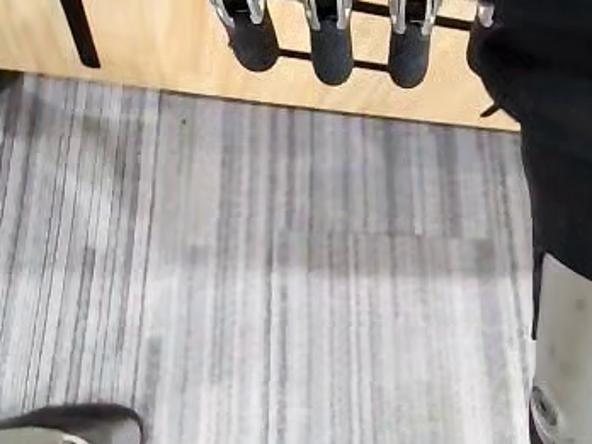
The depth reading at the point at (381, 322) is 64 centimetres.
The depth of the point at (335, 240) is 65 centimetres.
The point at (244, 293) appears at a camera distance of 62 centimetres.
